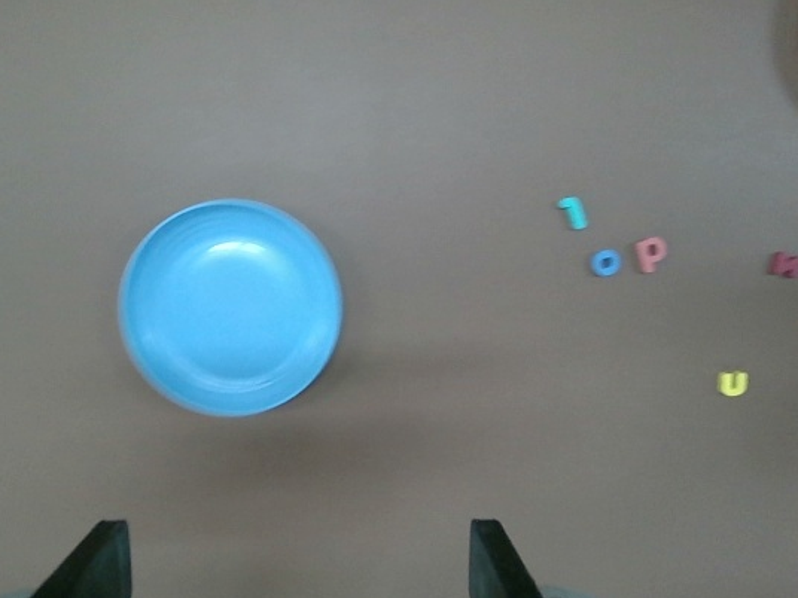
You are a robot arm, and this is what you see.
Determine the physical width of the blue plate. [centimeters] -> 20.0
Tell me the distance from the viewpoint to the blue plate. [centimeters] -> 54.0
